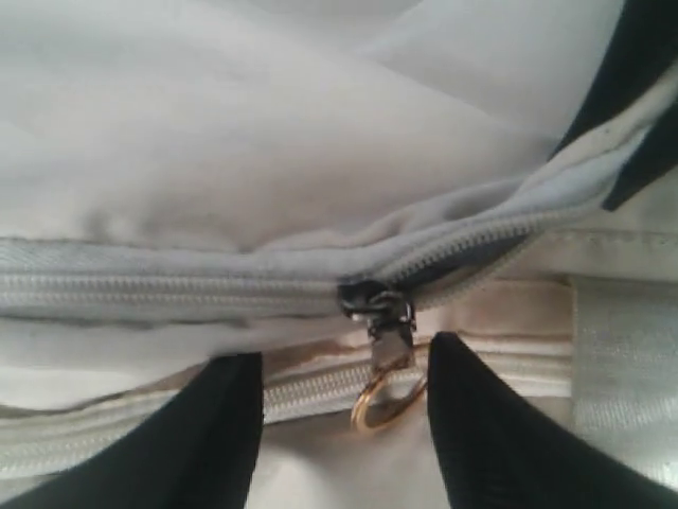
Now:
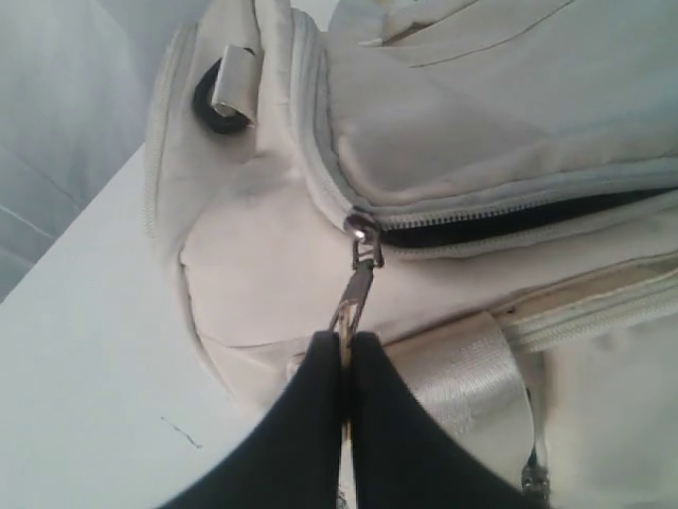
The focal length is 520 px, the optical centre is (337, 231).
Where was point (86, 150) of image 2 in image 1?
out of view
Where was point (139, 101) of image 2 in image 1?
out of view
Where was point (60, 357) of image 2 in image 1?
out of view
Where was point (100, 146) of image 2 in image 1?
out of view
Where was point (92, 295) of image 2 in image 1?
out of view
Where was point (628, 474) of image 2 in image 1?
out of view
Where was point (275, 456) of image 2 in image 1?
on the gripper
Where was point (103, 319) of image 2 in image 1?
out of view
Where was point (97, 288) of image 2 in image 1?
out of view
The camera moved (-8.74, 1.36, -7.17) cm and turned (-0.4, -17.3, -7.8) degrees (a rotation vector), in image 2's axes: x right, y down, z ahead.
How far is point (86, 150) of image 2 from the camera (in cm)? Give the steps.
In image 1: out of view, so can't triangulate
Estimated depth ~ 58.7 cm
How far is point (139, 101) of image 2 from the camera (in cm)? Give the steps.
In image 1: out of view, so can't triangulate
Estimated depth ~ 61.3 cm
